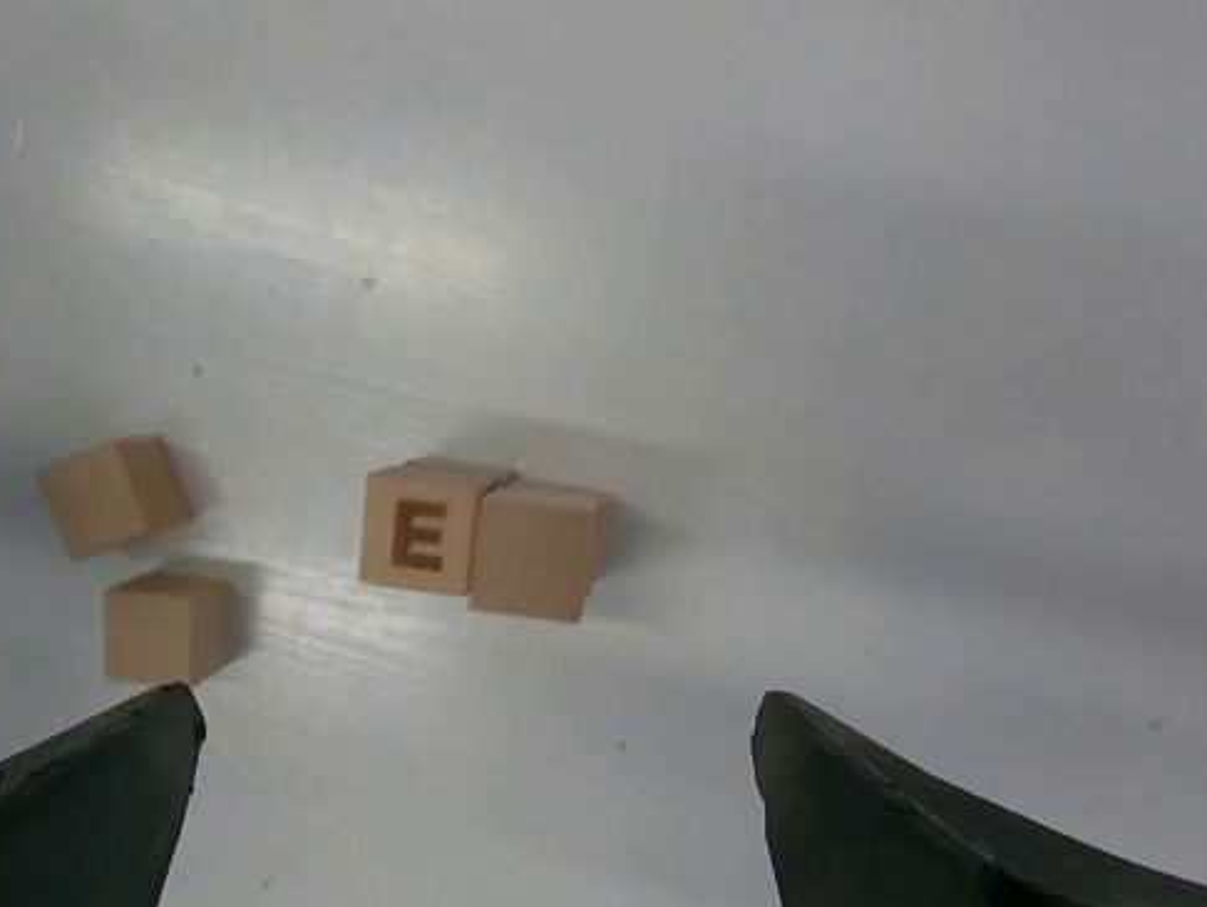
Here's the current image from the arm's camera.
Width of the plain tan wood block at [115, 495] greater than 1.7 cm?
Answer: Yes
What depth would a depth sensor at the camera report for the plain tan wood block at [115, 495], in centimetres?
Answer: 29.7 cm
